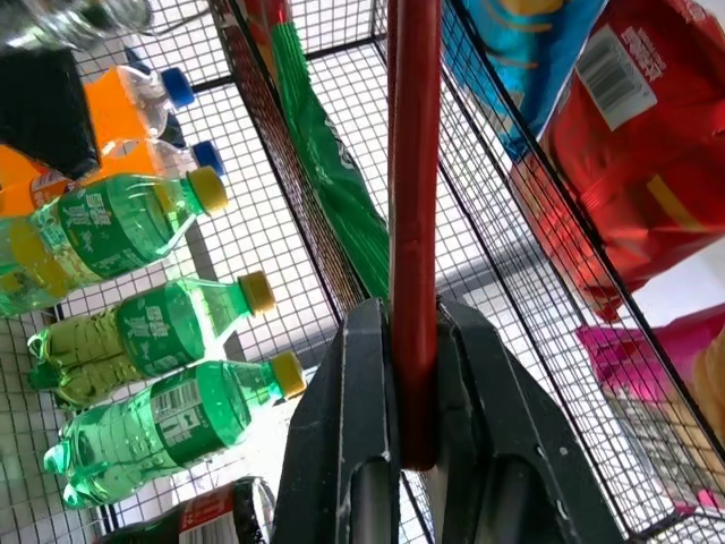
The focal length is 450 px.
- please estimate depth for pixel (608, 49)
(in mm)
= 219
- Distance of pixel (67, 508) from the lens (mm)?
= 269
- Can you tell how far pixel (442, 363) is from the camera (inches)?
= 2.9
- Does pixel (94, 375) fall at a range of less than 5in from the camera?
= no
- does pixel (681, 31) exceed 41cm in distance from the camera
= no
